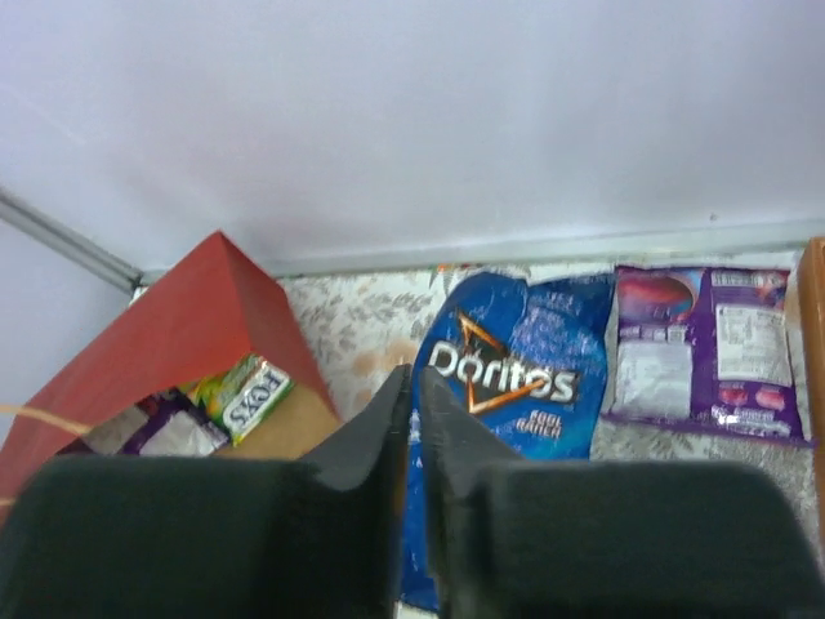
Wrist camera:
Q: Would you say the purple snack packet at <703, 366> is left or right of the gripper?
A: right
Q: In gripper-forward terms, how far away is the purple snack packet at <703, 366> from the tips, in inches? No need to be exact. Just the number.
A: 5
